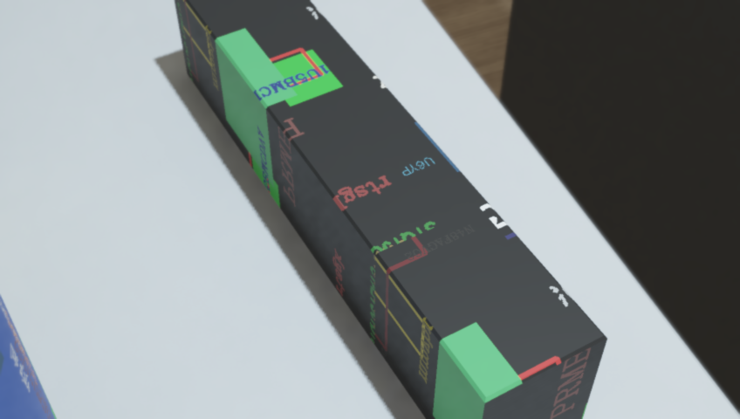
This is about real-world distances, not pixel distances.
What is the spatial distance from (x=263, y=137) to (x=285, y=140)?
23 millimetres

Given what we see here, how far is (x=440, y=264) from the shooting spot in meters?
0.27

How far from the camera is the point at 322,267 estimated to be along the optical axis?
32.0 centimetres

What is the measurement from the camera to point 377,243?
27.2 cm

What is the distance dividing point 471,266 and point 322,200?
0.169ft

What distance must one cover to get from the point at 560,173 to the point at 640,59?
0.24m

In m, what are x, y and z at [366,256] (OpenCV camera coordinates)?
(-0.001, 0.013, 0.276)

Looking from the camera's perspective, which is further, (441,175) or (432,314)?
(441,175)

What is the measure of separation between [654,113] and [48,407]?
2.647 feet

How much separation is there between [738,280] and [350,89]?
67.1 cm

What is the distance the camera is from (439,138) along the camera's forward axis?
361mm

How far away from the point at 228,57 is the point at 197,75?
0.159 feet

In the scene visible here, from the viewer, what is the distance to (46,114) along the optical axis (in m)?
0.37

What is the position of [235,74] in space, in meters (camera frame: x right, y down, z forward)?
(-0.043, -0.043, 0.324)

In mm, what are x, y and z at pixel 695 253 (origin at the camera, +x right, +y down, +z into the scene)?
(303, 41, 938)

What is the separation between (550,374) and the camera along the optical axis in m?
0.25

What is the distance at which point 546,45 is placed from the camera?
1086mm

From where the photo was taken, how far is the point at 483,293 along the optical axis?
260 millimetres

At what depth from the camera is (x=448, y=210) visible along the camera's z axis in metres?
0.28

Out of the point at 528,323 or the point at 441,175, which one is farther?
the point at 441,175

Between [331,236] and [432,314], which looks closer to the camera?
[432,314]
